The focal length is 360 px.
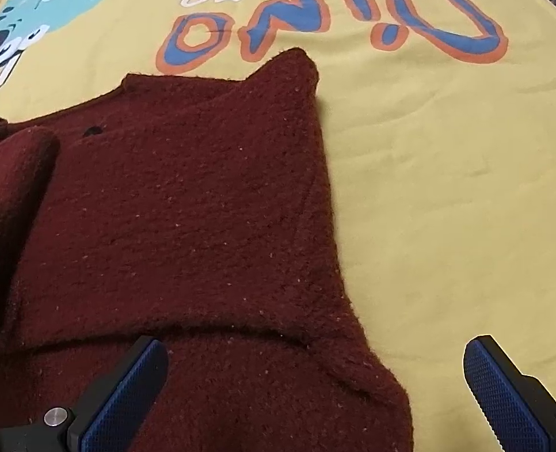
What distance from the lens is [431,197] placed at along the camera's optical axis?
206 mm

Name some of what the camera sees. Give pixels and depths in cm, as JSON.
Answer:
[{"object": "yellow cover", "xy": [498, 163], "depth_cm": 21.1}, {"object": "sweater", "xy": [188, 198], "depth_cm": 20.9}]

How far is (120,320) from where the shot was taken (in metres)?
0.181

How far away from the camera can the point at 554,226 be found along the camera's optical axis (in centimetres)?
18.4

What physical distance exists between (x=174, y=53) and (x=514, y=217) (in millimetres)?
324

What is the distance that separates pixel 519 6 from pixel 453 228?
0.388 m

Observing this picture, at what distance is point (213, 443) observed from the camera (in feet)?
0.498

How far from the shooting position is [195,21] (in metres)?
0.338

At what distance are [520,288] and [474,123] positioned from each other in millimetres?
128

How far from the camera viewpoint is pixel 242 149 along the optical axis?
0.213 metres

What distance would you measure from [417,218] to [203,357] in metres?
0.145

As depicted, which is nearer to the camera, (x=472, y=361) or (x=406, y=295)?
(x=472, y=361)

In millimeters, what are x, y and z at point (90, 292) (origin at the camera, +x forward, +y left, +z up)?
(194, 115, -39)

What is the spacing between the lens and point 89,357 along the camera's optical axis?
0.593 feet

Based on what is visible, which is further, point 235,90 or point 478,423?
point 235,90

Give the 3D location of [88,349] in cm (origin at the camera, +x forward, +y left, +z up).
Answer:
(18.3, 11.6, -7.2)

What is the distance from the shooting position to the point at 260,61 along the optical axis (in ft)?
0.935

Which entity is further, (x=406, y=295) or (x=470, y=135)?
(x=470, y=135)
